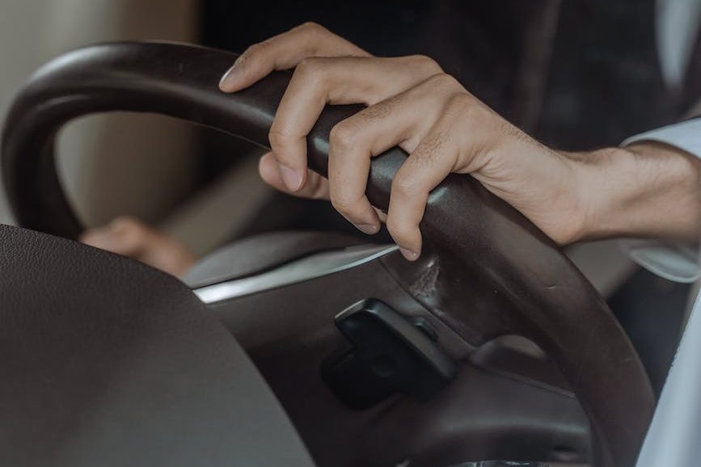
* **the silver trim depth:** 75.2 centimetres
* **range to the black plastic lever:** 69.0 centimetres
* **width of the black plastic lever:** 4.3 centimetres
